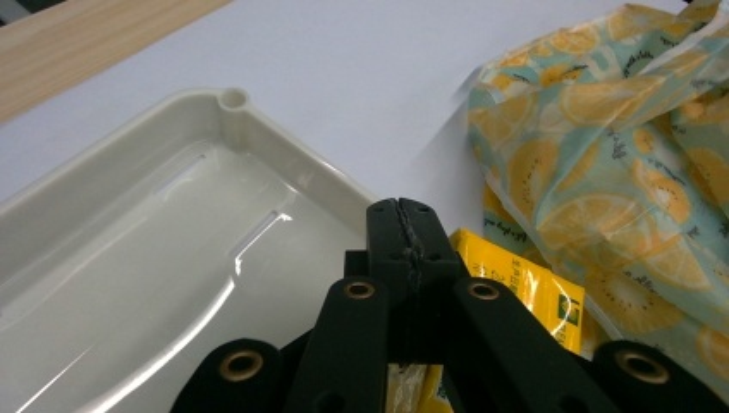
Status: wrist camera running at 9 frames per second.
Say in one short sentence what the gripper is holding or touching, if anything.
The gripper's jaws are closed and don't appear to be holding anything.

Give the 3D distance separating the tray seen at (129, 258) and the surface at (353, 312).
Around 16.6 centimetres, point to point.

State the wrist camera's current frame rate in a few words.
9 frames per second

How much distance separates the camera from the surface at (238, 350)?
Depth: 6.0 centimetres.

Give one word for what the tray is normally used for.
Holding

Please report the distance between the lens and the tray seen at (129, 258).
The tray seen at (129, 258) sits about 18.6 centimetres away.

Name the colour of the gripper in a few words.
Black

How much farther off is the surface at (30, 160) than the surface at (385, 255)?
Roughly 11.7 centimetres farther from the camera.

